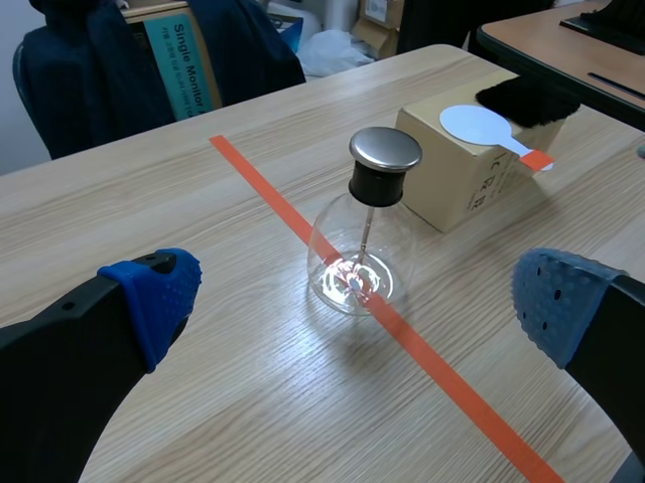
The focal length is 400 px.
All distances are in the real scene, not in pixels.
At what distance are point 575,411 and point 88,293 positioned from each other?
0.355 m

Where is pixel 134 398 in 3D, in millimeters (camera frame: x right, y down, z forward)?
(-146, 114, 300)

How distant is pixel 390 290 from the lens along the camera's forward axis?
0.343 m

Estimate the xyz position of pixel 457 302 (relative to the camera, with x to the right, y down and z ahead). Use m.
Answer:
(0.123, 0.049, 0.371)

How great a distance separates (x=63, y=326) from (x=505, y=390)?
0.328 metres

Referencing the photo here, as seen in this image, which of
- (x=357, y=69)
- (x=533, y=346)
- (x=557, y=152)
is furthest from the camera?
(x=357, y=69)

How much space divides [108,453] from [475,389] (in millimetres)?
277

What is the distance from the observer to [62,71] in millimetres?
525

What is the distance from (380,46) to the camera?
2049 mm

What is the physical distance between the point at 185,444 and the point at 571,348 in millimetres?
274

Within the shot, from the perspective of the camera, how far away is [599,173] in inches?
20.14

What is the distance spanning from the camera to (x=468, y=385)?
0.318 metres

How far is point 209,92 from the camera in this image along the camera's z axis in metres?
0.630

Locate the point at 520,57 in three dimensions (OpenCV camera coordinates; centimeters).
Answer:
(37.6, -37.3, 75.9)

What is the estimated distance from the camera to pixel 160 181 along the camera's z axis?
1.532 feet

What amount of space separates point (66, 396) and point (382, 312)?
308 mm

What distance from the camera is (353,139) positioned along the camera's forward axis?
0.882ft

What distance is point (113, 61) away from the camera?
0.518 m

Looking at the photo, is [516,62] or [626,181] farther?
[516,62]

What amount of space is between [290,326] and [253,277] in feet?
0.214

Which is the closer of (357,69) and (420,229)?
(420,229)

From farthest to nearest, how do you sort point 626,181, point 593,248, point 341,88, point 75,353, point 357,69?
1. point 357,69
2. point 341,88
3. point 626,181
4. point 593,248
5. point 75,353

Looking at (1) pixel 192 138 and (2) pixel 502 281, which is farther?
(1) pixel 192 138
